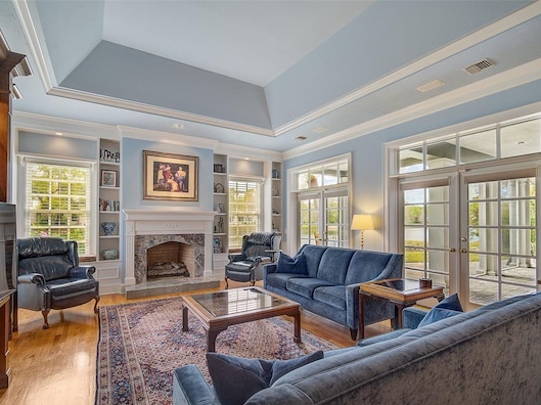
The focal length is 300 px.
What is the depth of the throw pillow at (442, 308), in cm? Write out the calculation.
Opposite edges: (418, 324), (462, 308)
Real size ≈ 28.7 cm
Size in the image = sqrt((462 - 418)^2 + (324 - 308)^2) = 47 px
Distance = focal length * real size / size in the image = 300 * 28.7 / 47 = 183.2 cm
